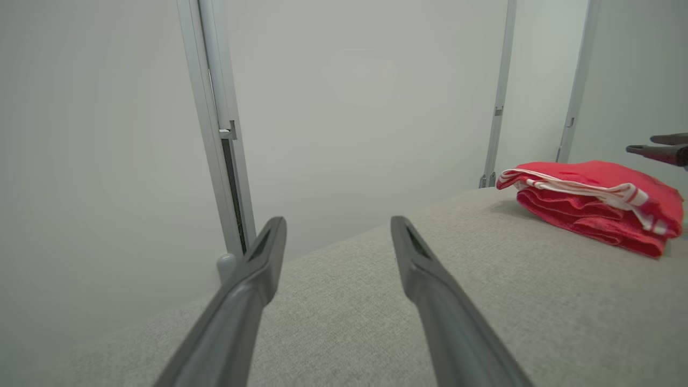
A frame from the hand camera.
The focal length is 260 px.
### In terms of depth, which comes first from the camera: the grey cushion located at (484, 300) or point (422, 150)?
the grey cushion located at (484, 300)

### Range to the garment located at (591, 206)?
30.9 centimetres

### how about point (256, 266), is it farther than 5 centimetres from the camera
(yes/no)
yes

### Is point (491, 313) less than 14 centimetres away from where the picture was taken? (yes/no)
no

